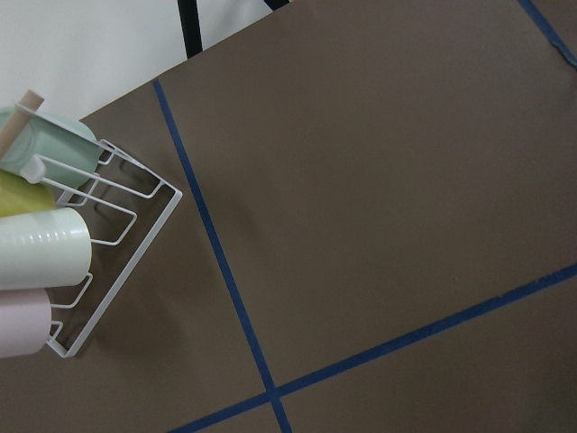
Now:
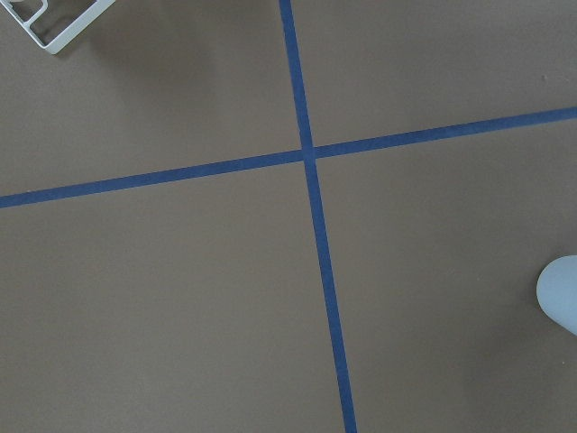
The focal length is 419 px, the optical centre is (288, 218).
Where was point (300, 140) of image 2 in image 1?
[263, 383]
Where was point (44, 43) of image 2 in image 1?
[67, 349]
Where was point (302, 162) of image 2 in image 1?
[269, 403]
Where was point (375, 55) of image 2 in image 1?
[306, 297]
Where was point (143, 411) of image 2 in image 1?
out of view
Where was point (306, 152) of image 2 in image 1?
[270, 394]
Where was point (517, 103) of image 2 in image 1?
[438, 307]
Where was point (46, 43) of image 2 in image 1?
[68, 349]
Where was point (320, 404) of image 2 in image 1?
out of view
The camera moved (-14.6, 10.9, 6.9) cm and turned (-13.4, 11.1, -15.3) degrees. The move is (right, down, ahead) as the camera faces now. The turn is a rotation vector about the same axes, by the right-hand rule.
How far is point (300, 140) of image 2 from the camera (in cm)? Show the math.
Match in image 1: (263, 383)
Lens distortion: small
Corrected for the turn = (263, 383) rotated by (13.4, -11.1, 15.3) degrees = (155, 260)
Shift in x = 155 − 300 = -145 px
Pixels from centre = 155 − 288 = -133 px
Depth = (focal length × move right − pixels from centre × move ahead) ÷ shift = (419 × (-14.6) − (-133) × 6.9) ÷ (-145) = (-6117.4 − (-917.7)) ÷ (-145) = -5199.7 ÷ (-145) = 35.9 cm
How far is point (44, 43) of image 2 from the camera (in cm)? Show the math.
Match in image 1: (67, 349)
Lens distortion: small
Corrected for the turn = (67, 349) rotated by (13.4, -11.1, 15.3) degrees = (-58, 178)
Shift in y = 178 − 43 = 135 px
Pixels from centre = 178 − 218 = -40 px
Depth = (focal length × move down − pixels from centre × move ahead) ÷ shift = (419 × 10.9 − (-40) × 6.9) ÷ 135 = (4567.1 − (-276)) ÷ 135 = 4843.1 ÷ 135 = 35.9 cm
